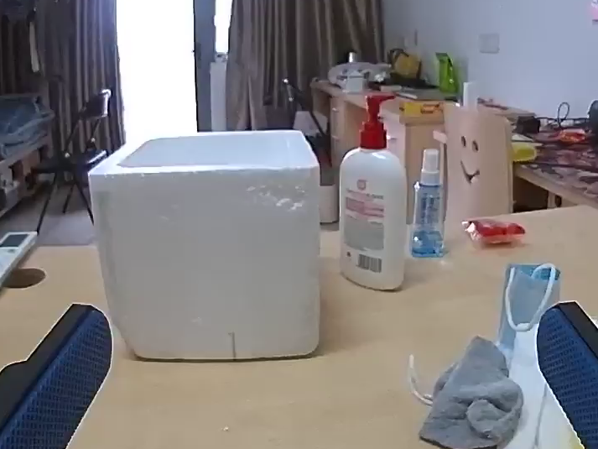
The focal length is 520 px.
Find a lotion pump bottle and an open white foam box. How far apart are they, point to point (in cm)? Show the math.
Lotion pump bottle: at (372, 209), depth ≈ 50.7 cm
Open white foam box: at (210, 253), depth ≈ 37.2 cm
Offset across the image ≈ 13.4 cm
Depth offset = 50.7 − 37.2 = 13.5 cm
Straight-line distance = √(offset across the image² + depth offset²) = √(13.4² + 13.5²) = 19.0 cm
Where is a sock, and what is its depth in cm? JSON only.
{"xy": [475, 398], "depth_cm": 29.7}
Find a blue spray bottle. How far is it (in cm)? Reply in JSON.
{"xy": [427, 205], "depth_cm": 60.2}
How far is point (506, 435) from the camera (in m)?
0.268
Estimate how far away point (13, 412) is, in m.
0.067
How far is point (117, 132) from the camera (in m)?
3.672
